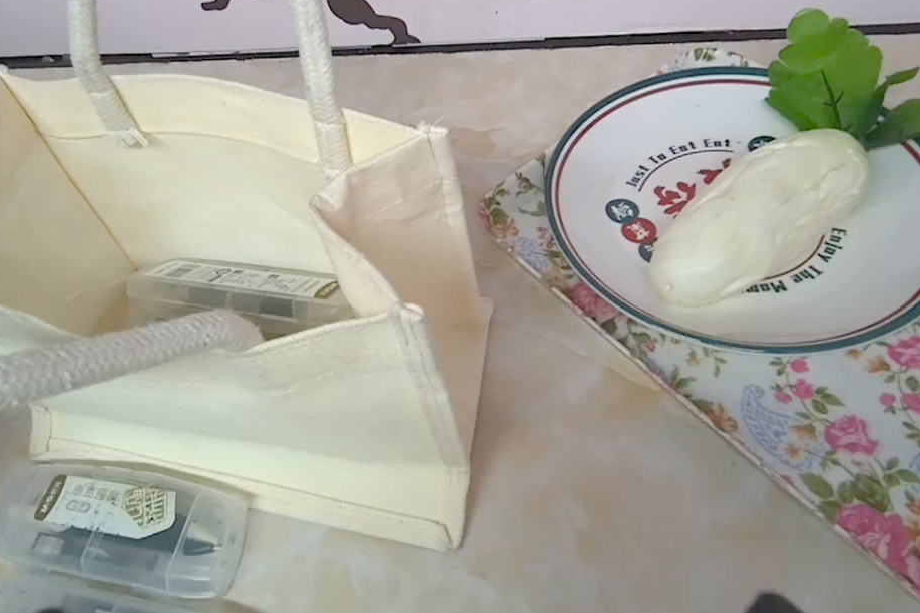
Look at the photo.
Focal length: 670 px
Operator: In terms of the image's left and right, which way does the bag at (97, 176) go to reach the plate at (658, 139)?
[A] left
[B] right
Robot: B
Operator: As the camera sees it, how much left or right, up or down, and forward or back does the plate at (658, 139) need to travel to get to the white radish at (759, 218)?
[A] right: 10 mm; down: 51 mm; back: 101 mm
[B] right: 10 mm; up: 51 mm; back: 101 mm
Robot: A
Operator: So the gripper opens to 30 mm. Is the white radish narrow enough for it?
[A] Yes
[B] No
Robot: B
